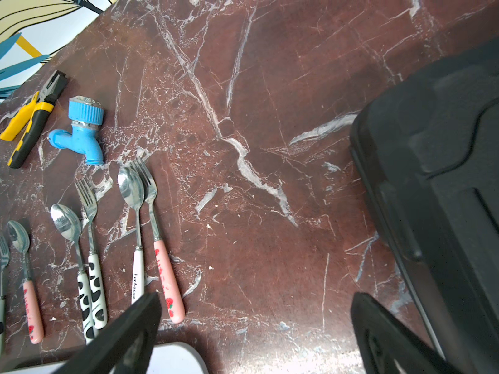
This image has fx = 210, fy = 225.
How far must the arm move sideways so the gripper is aligned with the fork near x=174, y=303? Tell me briefly. -> My estimate is 8.3 cm to the left.
Tell me the along-axis distance from the gripper's tips to the fork near x=174, y=303. Tell me briefly. -> Approximately 8.0 cm.
